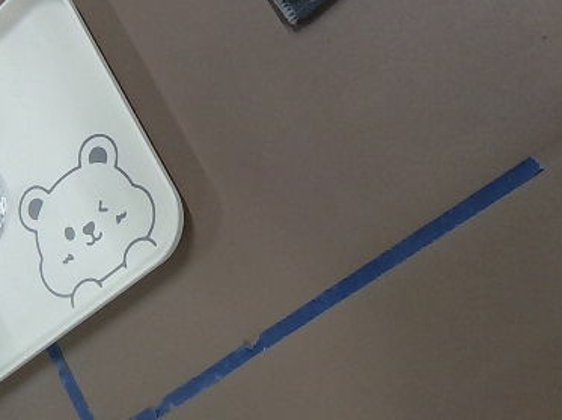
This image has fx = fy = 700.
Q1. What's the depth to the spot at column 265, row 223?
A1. The range from the camera to the spot at column 265, row 223 is 0.415 m.

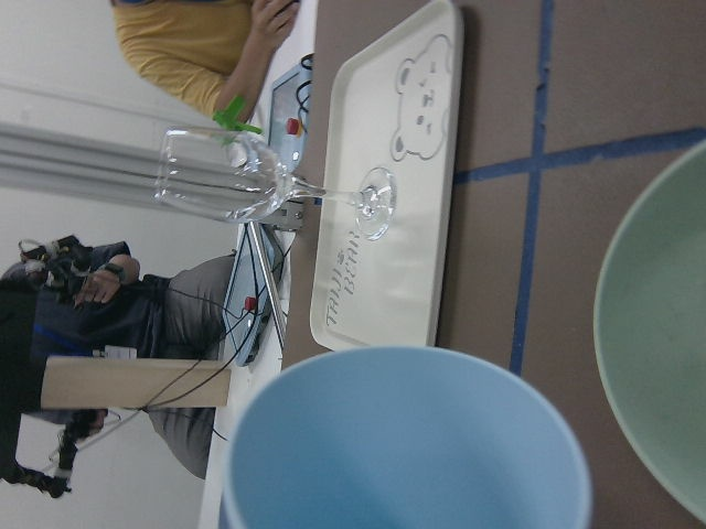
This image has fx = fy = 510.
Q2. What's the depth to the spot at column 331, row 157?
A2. The range from the camera to the spot at column 331, row 157 is 0.585 m.

